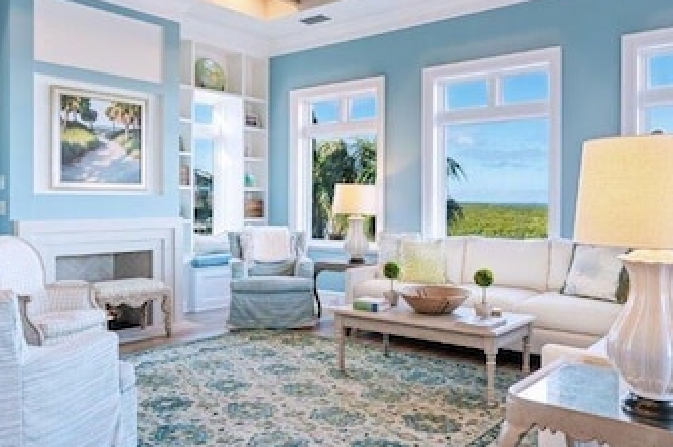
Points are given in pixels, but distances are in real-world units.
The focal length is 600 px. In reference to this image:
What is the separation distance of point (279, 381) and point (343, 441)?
3.49 feet

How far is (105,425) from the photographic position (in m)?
2.58

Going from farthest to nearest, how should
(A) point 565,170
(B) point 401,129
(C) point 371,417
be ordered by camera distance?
(B) point 401,129 → (A) point 565,170 → (C) point 371,417

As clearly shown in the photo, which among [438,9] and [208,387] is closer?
[208,387]

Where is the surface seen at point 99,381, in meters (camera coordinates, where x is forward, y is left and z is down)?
(2.55, 0.97, 0.65)

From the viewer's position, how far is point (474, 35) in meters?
5.60

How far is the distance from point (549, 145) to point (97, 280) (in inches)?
167

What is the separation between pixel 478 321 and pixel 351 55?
3854mm

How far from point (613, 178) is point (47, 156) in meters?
4.80

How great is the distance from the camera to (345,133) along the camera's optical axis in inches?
269

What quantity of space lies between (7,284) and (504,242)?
12.3 ft

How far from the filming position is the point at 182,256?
6090mm

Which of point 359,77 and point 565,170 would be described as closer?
point 565,170

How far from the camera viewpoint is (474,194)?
19.2ft

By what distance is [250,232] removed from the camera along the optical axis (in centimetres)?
581

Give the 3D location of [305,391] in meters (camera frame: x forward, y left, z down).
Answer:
(3.72, 0.18, 1.02)

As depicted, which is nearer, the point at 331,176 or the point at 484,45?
the point at 484,45

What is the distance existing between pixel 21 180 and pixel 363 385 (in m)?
3.24

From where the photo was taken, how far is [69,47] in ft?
17.3

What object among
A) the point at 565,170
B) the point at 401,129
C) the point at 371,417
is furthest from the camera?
the point at 401,129

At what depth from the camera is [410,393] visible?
3.68 m

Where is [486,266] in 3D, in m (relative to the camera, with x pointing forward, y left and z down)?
(5.16, -1.30, 0.37)

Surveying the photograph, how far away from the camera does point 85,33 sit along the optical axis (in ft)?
17.6
